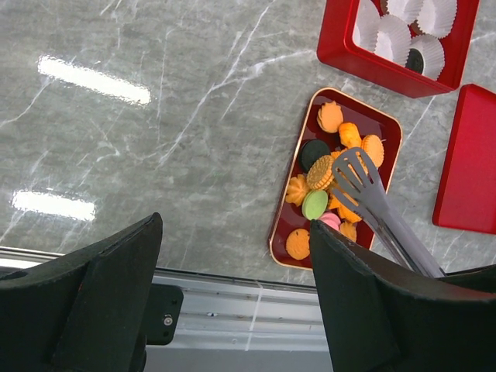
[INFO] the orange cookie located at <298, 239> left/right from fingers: right 7.4 cm
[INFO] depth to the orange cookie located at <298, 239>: 41.2 cm
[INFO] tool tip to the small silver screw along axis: 2.6 cm
